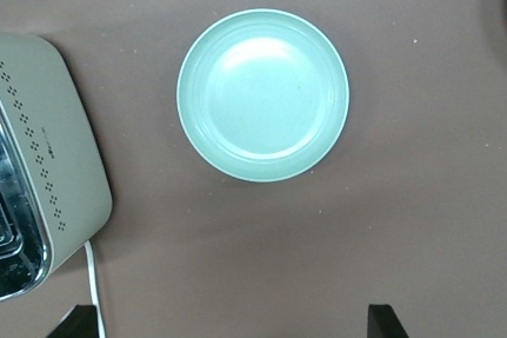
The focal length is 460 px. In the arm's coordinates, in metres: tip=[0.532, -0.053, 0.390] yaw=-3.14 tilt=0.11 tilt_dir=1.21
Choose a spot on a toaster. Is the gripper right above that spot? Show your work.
Toaster: at (37, 138)
Going straight down, the gripper lands at: (268, 130)
Gap right in the picture ≈ -0.212 m
Gap up in the picture ≈ 0.018 m
Picture right, in the arm's axes = (cos(yaw), sin(yaw)) = (cos(-3.14), sin(-3.14)) = (-1.000, -0.002)
Picture up, in the arm's axes = (-sin(yaw), cos(yaw)) = (0.002, -1.000)
Move = gap right × picture right + gap up × picture up = -0.212 × (-1.000, -0.002) + 0.018 × (0.002, -1.000) = (0.212, -0.018) m
Goal = tip + move = (0.532, -0.053) + (0.212, -0.018) = (0.744, -0.071) m
Length of the move = √(0.212² + (-0.018)²) = 0.213 m
Lined up (within 0.02 m)? 0.213 ≥ 0.02, so no
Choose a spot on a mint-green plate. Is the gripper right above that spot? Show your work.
Mint-green plate: at (262, 94)
Going straight down, the gripper lands at: (268, 130)
Gap right in the picture ≈ -0.006 m
Gap up in the picture ≈ 0.042 m
Picture right, in the arm's axes = (cos(yaw), sin(yaw)) = (cos(-3.14), sin(-3.14)) = (-1.000, -0.002)
Picture up, in the arm's axes = (-sin(yaw), cos(yaw)) = (0.002, -1.000)
Move = gap right × picture right + gap up × picture up = -0.006 × (-1.000, -0.002) + 0.042 × (0.002, -1.000) = (0.006, -0.042) m
Goal = tip + move = (0.532, -0.053) + (0.006, -0.042) = (0.538, -0.095) m
Length of the move = √(0.006² + (-0.042)²) = 0.042 m
Lined up (within 0.02 m)? 0.042 ≥ 0.02, so no
